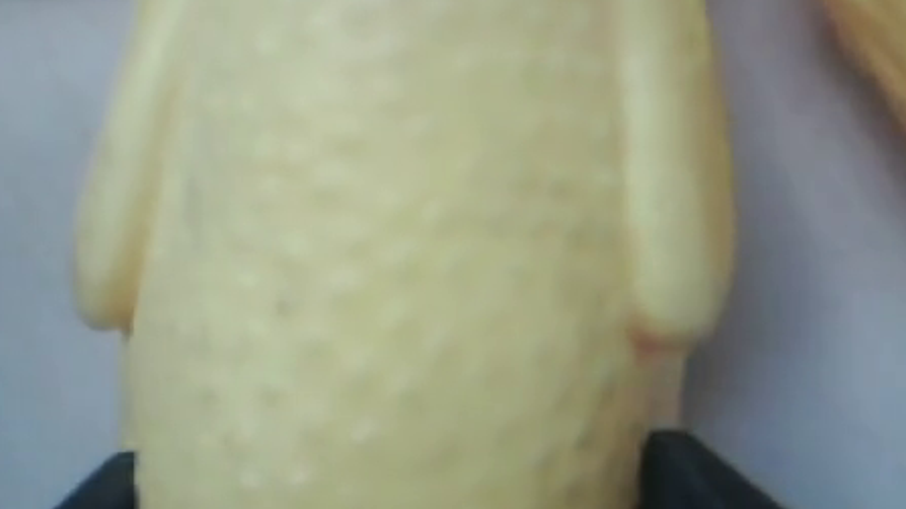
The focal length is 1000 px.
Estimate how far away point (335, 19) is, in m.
0.10
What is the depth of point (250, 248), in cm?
9.7
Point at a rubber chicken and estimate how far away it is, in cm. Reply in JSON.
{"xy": [404, 224], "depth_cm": 9.5}
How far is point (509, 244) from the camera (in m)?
0.10
